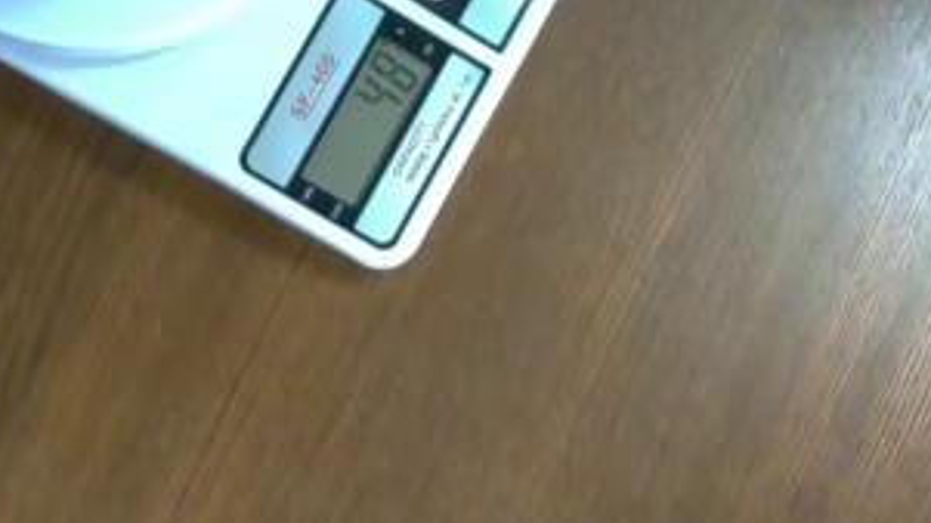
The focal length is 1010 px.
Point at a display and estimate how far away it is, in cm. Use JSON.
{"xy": [397, 75], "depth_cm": 31.8}
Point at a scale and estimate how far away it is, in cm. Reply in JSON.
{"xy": [292, 38], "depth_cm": 31.4}
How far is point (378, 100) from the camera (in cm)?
31.8
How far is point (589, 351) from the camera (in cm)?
33.3
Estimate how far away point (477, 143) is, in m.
0.336
